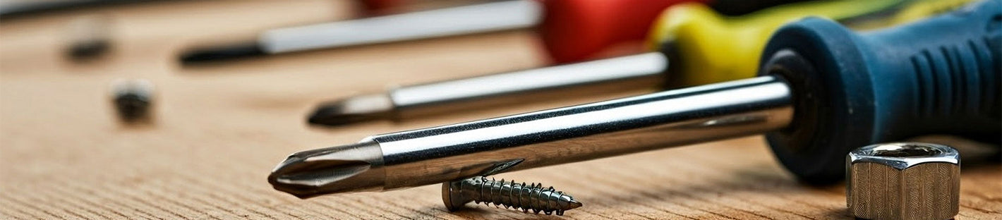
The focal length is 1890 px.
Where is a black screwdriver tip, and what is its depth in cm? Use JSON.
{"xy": [222, 53], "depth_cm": 41.1}
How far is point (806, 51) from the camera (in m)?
0.259
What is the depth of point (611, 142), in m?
0.245
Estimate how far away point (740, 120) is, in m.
0.256
